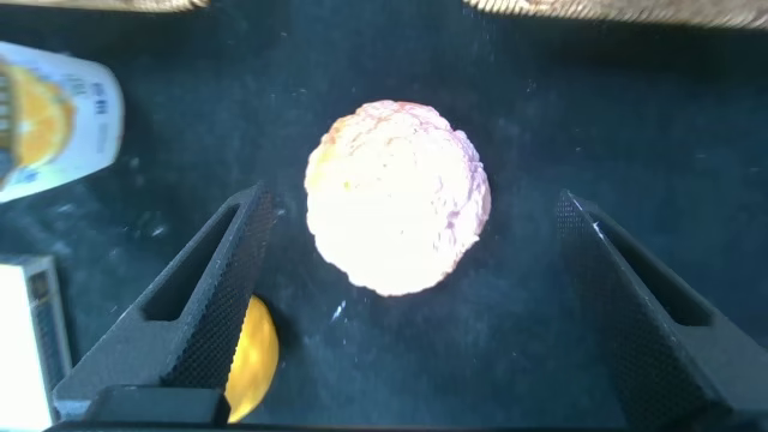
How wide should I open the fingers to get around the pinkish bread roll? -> ~6.7cm
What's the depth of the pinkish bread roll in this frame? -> ~13.0cm
